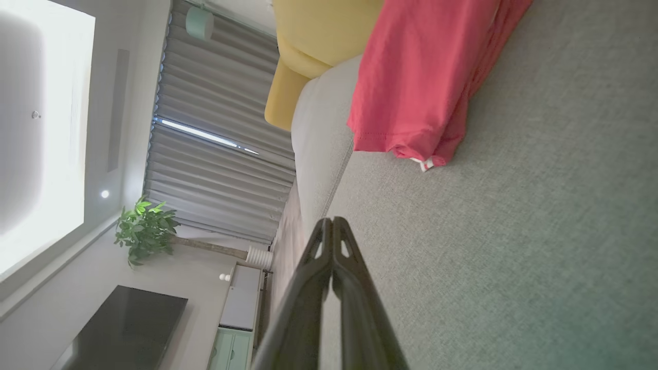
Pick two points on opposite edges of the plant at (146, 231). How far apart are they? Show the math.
Real size ≈ 66.3 cm
Edge pixels: (136, 203), (154, 253)
Apparent size = √((154 − 136)² + (253 − 203)²) = 53 px
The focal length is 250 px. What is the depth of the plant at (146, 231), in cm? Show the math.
Distance = focal length × real size ÷ apparent size = 250 × 66.3 ÷ 53 = 312.7 cm
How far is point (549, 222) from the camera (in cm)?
11.6
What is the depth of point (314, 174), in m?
0.73
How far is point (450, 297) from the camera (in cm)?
15.3
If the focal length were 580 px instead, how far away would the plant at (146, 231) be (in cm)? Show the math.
Distance = focal length × real size ÷ apparent size = 580 × 66.3 ÷ 53 = 725.5 cm
